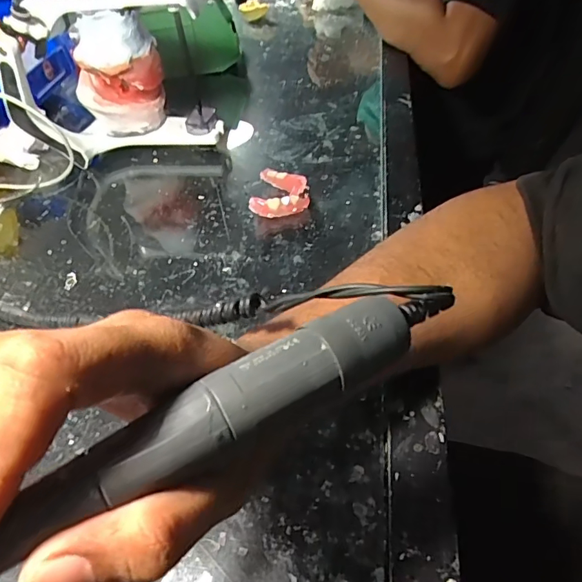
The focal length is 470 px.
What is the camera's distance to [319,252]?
37.8cm

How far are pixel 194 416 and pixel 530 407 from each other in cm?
115.8

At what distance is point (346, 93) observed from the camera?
56.4 centimetres

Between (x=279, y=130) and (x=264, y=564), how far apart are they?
0.427m

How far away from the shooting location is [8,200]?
46.6cm

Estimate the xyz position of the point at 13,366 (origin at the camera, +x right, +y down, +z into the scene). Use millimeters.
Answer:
(-64, 17, 109)

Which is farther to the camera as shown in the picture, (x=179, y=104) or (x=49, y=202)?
(x=179, y=104)

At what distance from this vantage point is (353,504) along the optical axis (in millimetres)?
245

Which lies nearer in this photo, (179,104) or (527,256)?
(527,256)

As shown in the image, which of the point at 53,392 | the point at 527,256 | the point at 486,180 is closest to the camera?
the point at 53,392

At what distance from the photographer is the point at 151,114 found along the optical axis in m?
0.485

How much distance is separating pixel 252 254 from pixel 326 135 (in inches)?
7.67

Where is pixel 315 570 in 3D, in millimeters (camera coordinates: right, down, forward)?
(11, 132, 223)

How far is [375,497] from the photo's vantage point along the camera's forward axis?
0.811 feet

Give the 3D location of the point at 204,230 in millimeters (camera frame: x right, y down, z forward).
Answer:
(-75, -53, 412)

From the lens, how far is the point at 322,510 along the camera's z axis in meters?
0.242

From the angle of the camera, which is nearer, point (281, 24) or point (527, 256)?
point (527, 256)

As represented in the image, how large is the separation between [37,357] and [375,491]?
0.195 m

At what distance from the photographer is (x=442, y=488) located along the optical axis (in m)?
0.246

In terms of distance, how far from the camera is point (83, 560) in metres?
0.118

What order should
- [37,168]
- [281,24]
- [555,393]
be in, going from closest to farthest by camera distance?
[37,168]
[281,24]
[555,393]

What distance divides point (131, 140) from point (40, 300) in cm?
21.2
